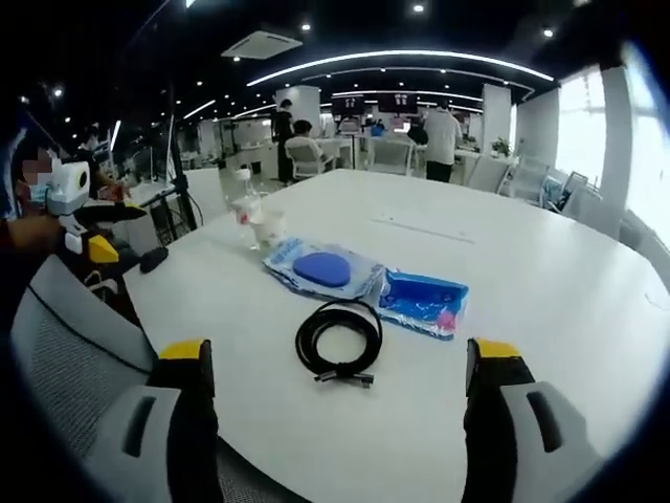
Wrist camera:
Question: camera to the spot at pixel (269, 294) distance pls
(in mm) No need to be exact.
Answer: I'd estimate 353 millimetres.

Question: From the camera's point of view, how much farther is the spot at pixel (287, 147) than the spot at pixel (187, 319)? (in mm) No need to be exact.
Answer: The spot at pixel (287, 147) is 2404 millimetres farther back.

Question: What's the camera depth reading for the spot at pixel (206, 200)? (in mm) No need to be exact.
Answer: Approximately 1855 millimetres.

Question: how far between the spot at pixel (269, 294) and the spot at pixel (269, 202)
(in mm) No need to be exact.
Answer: Estimated: 496 millimetres.

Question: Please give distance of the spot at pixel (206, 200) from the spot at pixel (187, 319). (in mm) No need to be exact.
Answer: About 1961 millimetres, straight-line.

